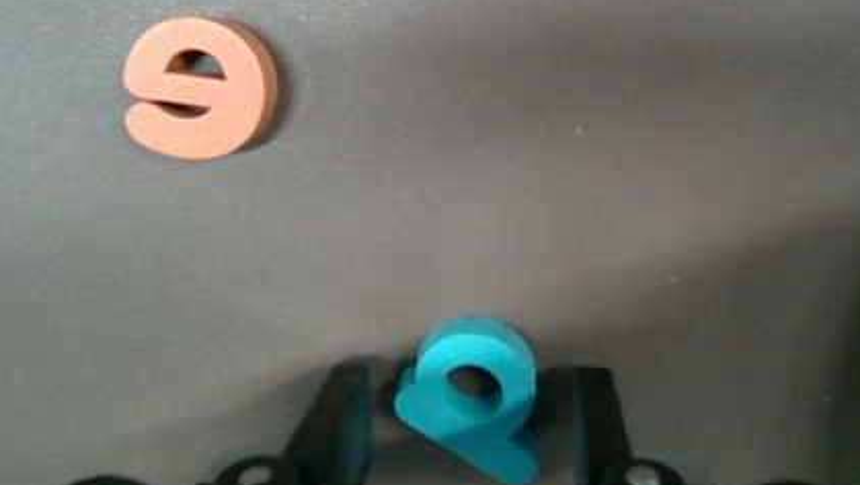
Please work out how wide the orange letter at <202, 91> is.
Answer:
Approx. 2.7 centimetres
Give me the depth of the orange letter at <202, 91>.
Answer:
Approx. 14.1 centimetres
